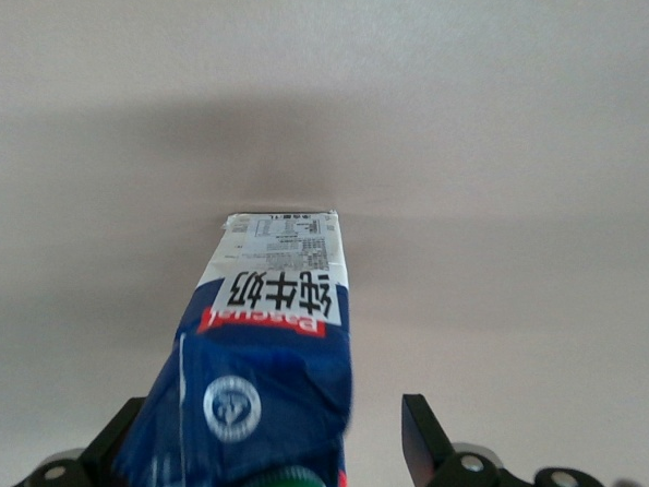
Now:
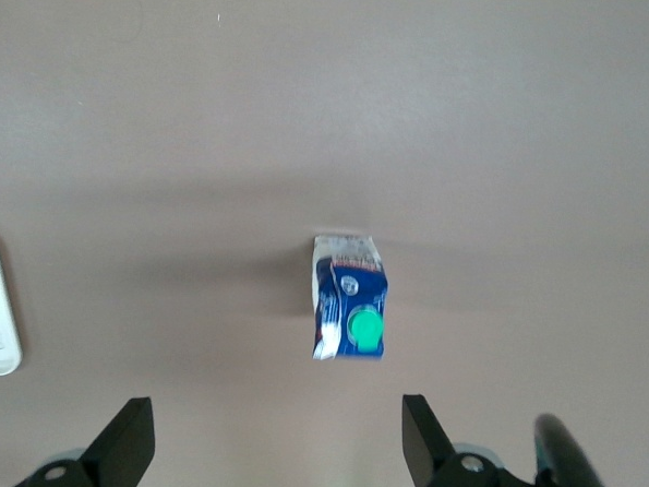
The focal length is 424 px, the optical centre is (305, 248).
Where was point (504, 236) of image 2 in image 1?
[593, 205]
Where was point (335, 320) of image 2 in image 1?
out of view
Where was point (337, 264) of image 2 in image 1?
[216, 330]
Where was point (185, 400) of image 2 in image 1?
hidden
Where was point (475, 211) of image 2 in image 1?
[540, 157]
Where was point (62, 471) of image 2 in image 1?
on the gripper
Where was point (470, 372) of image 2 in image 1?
[508, 433]
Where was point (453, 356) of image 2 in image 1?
[480, 411]
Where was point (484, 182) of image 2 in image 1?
[566, 96]
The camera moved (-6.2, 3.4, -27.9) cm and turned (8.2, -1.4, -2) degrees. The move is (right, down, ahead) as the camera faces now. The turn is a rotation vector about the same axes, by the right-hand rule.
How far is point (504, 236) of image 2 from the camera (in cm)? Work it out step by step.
Same point in image 1: (593, 205)
Lens distortion: small
Corrected for the turn = (593, 205) rotated by (-8.2, 1.4, 2) degrees = (608, 276)
Disparity in x = 608 - 504 = 104 px
Pixels from centre = 608 - 305 = 303 px
Depth = (focal length * move right - pixels from centre * move ahead) / disparity = (424 * (-6.2) - 303 * (-27.9)) / 104 = (-2628.8 - (-8453.7)) / 104 = 5824.9 / 104 = 56.0 cm
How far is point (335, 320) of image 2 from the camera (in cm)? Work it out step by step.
Same point in image 1: out of view, so can't triangulate
Estimated depth ~ 38.0 cm
